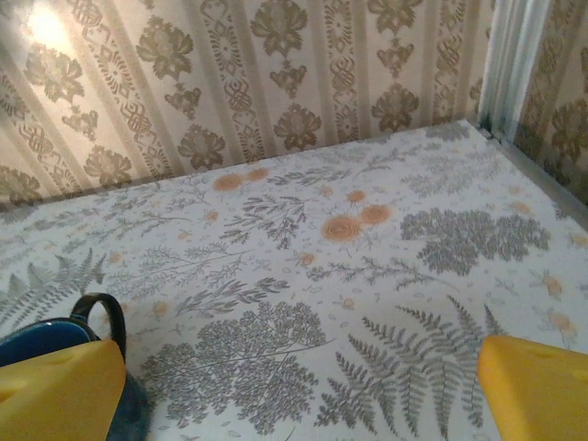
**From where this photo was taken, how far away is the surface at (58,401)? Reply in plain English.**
Looks like 7 centimetres.

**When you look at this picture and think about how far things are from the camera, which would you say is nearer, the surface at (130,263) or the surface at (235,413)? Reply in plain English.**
It's the surface at (235,413).

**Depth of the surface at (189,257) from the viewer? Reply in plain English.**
Roughly 38 centimetres.

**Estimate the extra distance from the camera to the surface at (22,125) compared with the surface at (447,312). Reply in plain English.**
Close to 18 centimetres.

